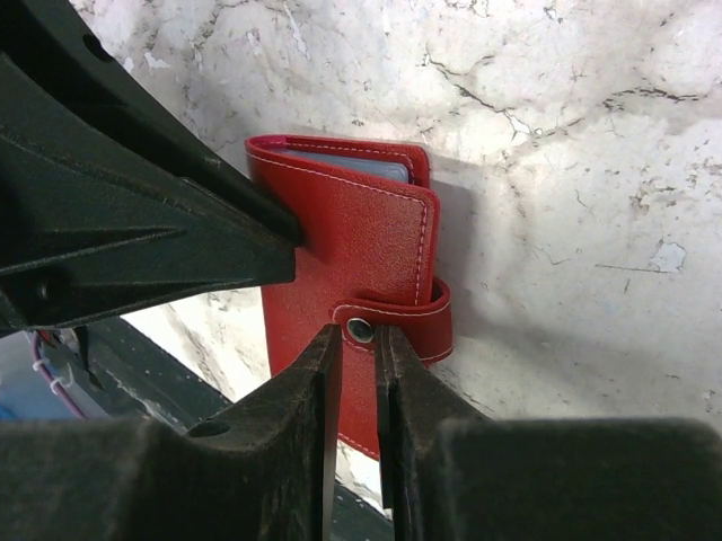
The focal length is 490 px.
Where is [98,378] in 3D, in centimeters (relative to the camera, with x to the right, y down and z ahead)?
(-21.6, 8.9, 41.0)

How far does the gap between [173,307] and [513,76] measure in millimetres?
232

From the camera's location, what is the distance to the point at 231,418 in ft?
0.259

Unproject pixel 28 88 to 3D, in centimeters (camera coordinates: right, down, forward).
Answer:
(-7.7, -4.2, 11.7)

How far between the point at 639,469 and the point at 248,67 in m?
0.182

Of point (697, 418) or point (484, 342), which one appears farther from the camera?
point (484, 342)

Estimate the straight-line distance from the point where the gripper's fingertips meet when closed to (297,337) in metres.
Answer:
0.050

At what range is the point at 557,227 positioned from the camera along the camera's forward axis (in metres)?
0.128

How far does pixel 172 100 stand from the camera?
0.216m

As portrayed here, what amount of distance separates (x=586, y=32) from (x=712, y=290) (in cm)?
6.7

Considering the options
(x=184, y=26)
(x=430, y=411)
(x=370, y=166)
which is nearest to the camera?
(x=430, y=411)

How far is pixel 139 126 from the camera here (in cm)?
14.3

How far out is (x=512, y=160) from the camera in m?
0.130

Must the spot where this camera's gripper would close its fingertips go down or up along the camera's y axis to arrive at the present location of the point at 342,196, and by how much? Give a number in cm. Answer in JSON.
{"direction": "up", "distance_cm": 4.2}

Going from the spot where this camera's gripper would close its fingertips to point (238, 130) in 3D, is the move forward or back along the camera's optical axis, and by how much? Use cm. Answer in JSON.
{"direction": "forward", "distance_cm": 4.7}

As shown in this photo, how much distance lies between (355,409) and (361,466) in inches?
2.46

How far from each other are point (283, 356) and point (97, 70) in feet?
0.390

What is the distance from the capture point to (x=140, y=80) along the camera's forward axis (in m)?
0.226

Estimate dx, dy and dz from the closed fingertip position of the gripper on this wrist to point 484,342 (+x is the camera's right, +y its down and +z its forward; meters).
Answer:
(0.040, 0.004, 0.007)

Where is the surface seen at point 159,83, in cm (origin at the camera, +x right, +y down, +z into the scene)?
(-8.8, -8.2, 21.8)

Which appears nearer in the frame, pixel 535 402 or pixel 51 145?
pixel 51 145

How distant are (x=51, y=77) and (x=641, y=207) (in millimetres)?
156

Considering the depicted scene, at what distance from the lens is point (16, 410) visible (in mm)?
681

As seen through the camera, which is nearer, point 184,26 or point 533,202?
point 533,202

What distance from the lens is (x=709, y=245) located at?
0.107m

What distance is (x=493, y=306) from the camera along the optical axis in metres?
0.150

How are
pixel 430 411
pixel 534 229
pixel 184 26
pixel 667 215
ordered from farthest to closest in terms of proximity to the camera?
pixel 184 26 → pixel 534 229 → pixel 667 215 → pixel 430 411
